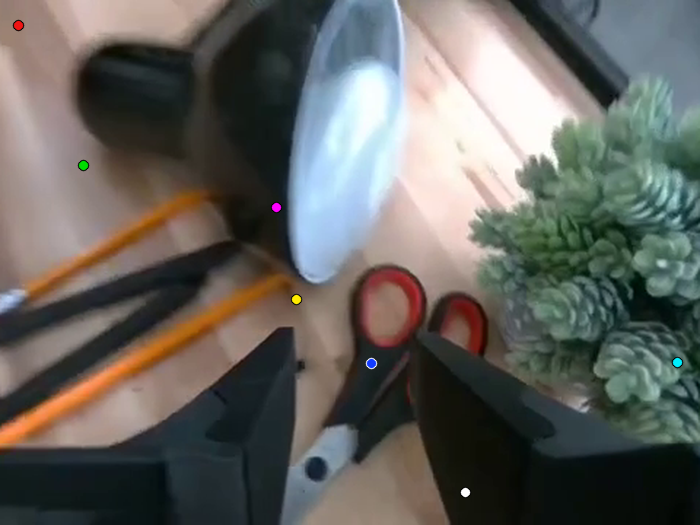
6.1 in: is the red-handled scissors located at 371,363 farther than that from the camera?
Yes
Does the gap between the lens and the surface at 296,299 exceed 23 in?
No
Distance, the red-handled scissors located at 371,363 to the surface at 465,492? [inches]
Approx. 5.6 in
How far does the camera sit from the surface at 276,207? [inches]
Approx. 6.5 in
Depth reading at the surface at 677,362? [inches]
Approx. 5.5 in
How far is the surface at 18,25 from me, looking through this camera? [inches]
Approx. 10.3 in
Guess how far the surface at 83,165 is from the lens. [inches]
Approx. 9.2 in
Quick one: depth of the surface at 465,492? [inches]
Approx. 3.0 in
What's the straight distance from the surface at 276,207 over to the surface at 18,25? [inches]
Approx. 9.0 in
